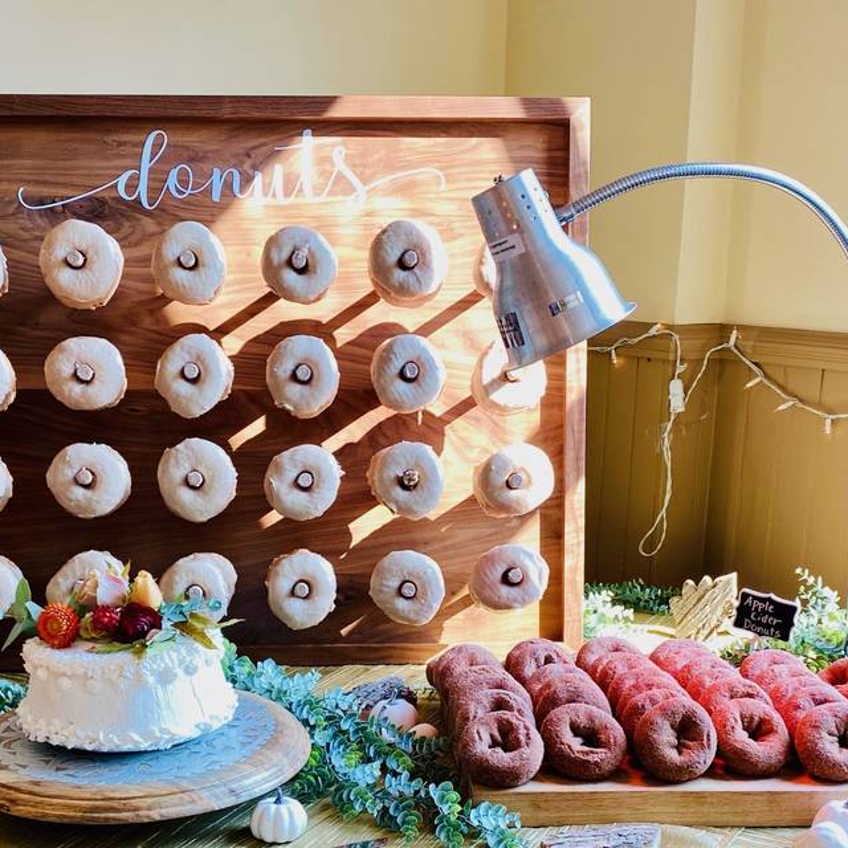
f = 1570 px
For the wooden donut wall at pixel column 248, row 327 versus the wooden cake stand at pixel column 133, row 774, the deeper object is the wooden donut wall.
The overall length of the white frosted cake at pixel column 123, row 696 works out to 0.19 m.
